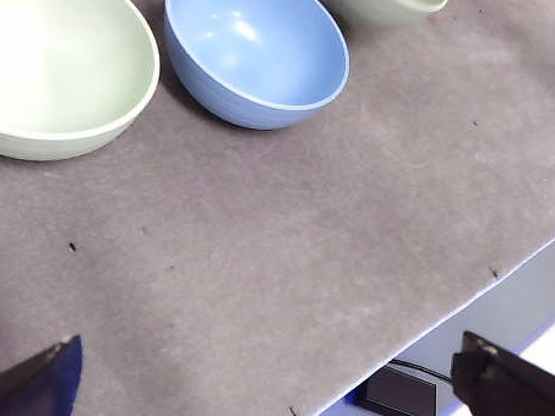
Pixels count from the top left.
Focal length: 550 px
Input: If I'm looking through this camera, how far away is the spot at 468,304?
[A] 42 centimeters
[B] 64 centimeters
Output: A
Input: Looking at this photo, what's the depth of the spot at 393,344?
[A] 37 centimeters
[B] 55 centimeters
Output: A
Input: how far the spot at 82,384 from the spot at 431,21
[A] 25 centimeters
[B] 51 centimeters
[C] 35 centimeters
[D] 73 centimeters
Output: B
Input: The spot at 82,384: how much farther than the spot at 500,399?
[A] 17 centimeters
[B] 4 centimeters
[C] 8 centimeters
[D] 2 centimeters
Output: A
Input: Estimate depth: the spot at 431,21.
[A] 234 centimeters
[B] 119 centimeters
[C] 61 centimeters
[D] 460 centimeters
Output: C
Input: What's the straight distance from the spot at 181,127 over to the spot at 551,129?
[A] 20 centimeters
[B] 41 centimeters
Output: B
